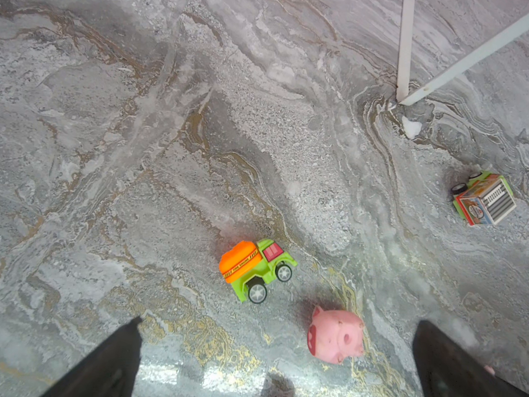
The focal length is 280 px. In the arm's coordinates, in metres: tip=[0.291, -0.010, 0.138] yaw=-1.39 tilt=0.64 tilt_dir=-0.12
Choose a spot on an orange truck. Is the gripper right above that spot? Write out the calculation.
Orange truck: pixel (256, 263)
Where the gripper would land: (245, 275)
Error right in the image ≈ 0.008 m
Error up in the image ≈ 0.008 m
Image right, in the arm's axes = (cos(yaw), sin(yaw)) = (cos(-1.39), sin(-1.39)) = (0.180, -0.984)
Image up, in the arm's axes = (-sin(yaw), cos(yaw)) = (0.984, 0.180)
Move = error right × image right + error up × image up = 0.008 × (0.180, -0.984) + 0.008 × (0.984, 0.180) = (0.009, -0.006) m
Target = tip + move = (0.291, -0.010) + (0.009, -0.006) = (0.300, -0.016) m
Length of the move = √(0.009² + (-0.006)²) = 0.011 m
Lined up (within 0.02 m)? 0.011 < 0.02, so yes
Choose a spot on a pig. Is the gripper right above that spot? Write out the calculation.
Pig: pixel (337, 328)
Where the gripper would land: (245, 275)
Error right in the image ≈ 0.066 m
Error up in the image ≈ -0.035 m
Image right, in the arm's axes = (cos(yaw), sin(yaw)) = (cos(-1.39), sin(-1.39)) = (0.180, -0.984)
Image up, in the arm's axes = (-sin(yaw), cos(yaw)) = (0.984, 0.180)
Move = error right × image right + error up × image up = 0.066 × (0.180, -0.984) + (-0.035) × (0.984, 0.180) = (-0.023, -0.071) m
Target = tip + move = (0.291, -0.010) + (-0.023, -0.071) = (0.268, -0.081) m
Length of the move = √((-0.023)² + (-0.071)²) = 0.075 m
Lined up (within 0.02 m)? 0.075 ≥ 0.02, so no
